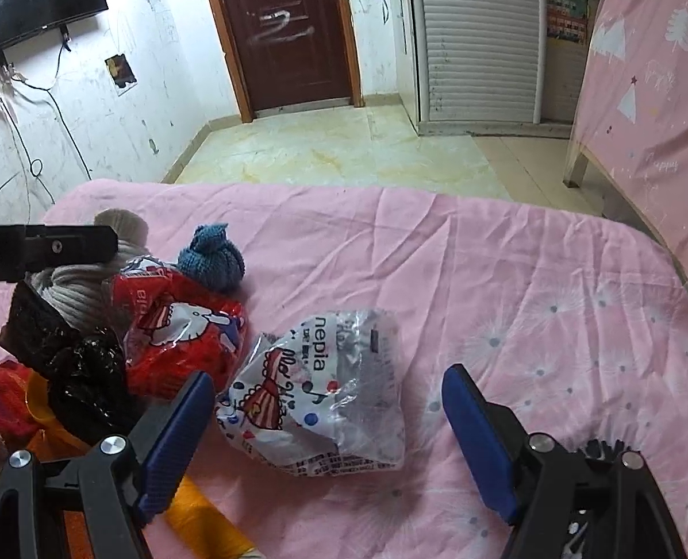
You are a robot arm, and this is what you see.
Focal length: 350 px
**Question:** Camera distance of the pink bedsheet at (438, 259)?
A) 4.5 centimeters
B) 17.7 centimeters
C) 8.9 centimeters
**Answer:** B

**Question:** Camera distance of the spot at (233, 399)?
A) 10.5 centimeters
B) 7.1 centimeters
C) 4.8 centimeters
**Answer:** A

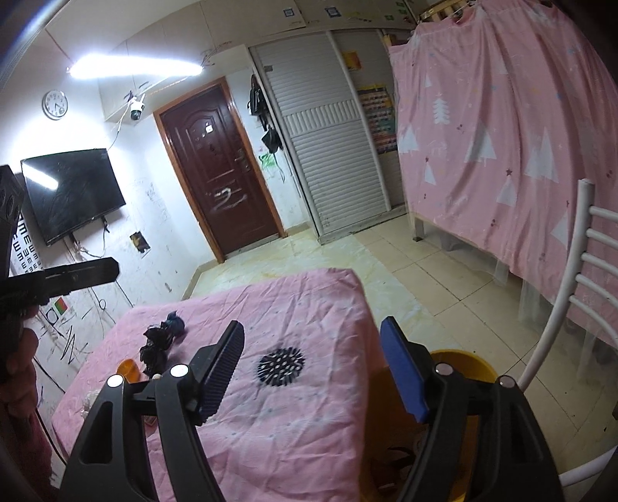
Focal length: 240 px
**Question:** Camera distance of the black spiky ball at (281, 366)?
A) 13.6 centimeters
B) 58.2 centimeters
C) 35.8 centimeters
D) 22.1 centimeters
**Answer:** D

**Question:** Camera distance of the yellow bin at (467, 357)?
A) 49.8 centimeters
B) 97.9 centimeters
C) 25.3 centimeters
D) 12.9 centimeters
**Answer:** C

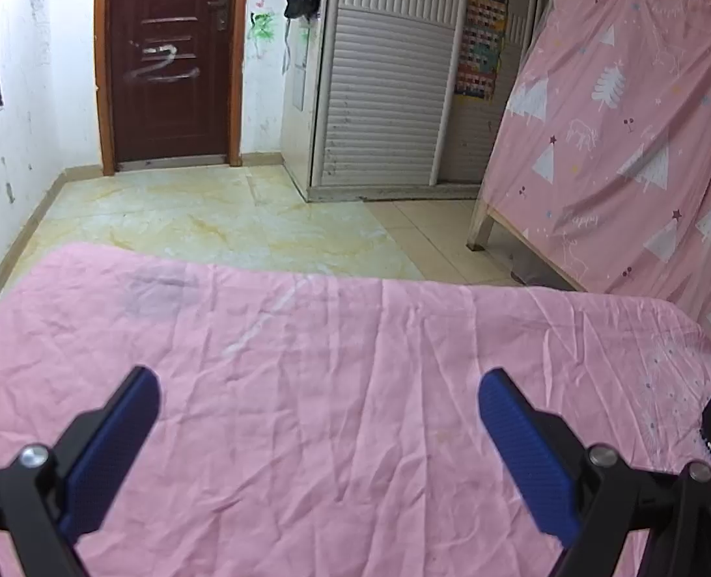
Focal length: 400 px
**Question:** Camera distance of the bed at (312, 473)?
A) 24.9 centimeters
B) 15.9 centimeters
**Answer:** B

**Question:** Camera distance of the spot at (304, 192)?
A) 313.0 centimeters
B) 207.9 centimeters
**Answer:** B

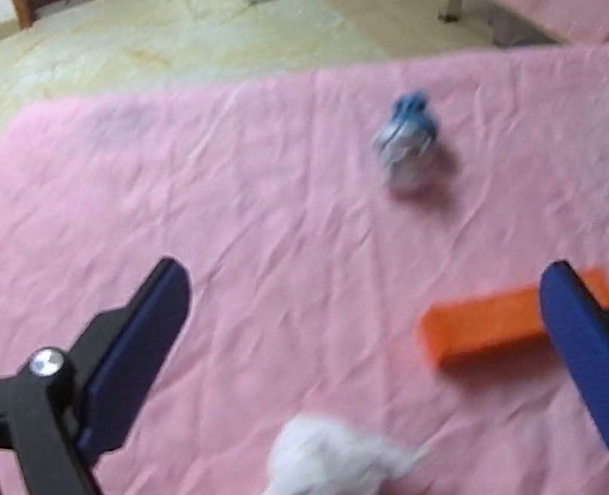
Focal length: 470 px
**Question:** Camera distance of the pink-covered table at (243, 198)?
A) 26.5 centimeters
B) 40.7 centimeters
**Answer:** A

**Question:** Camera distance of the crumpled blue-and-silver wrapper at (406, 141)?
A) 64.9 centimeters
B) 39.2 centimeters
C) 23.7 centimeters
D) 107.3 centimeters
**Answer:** C

